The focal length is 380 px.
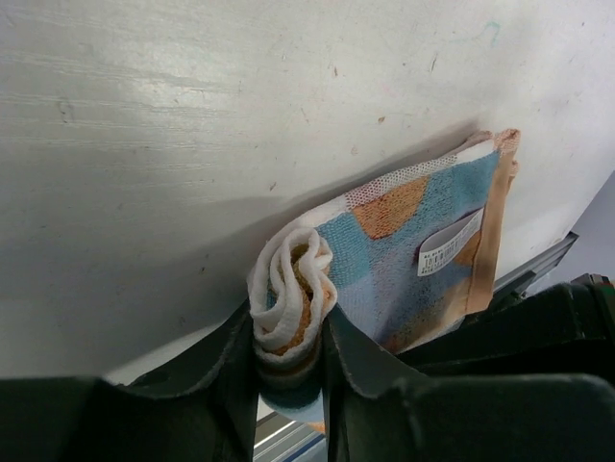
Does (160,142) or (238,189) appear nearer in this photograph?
(160,142)

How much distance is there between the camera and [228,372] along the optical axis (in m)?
0.077

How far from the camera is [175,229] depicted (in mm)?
107

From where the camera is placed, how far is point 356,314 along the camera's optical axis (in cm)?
16.4

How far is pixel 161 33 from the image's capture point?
0.253 feet

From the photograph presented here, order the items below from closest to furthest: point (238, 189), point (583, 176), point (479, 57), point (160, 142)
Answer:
point (160, 142)
point (238, 189)
point (479, 57)
point (583, 176)

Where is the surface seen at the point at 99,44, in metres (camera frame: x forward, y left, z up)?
(0.072, 0.041, 0.037)

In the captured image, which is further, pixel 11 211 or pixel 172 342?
pixel 172 342

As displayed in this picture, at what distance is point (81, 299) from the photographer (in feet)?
0.329

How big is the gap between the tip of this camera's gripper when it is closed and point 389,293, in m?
0.052

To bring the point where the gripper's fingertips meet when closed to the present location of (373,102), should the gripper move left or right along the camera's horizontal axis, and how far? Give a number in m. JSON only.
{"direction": "right", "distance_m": 0.029}

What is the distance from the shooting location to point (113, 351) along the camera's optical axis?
118 mm

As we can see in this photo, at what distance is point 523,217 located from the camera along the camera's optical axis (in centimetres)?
36.1

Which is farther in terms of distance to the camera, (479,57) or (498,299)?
(498,299)

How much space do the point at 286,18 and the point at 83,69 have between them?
4.9 cm

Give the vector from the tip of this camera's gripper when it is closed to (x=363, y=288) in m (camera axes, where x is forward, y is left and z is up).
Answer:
(0.013, -0.030, 0.001)

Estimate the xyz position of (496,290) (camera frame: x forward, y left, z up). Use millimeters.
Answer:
(473, -232, -71)

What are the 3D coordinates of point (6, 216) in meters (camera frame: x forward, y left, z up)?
(0.078, 0.064, 0.004)

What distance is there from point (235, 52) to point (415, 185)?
0.094 m

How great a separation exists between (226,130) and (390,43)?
0.205ft

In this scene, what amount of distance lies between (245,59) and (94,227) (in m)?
0.056

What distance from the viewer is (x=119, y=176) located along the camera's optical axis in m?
0.088

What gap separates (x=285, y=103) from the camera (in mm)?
108

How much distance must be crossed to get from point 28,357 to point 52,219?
0.142ft

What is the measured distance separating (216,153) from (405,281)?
0.383 feet

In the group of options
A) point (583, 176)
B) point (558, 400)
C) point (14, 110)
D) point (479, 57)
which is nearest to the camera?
point (558, 400)

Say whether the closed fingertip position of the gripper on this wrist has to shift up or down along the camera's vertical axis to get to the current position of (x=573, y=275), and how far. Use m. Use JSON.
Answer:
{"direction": "down", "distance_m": 0.054}
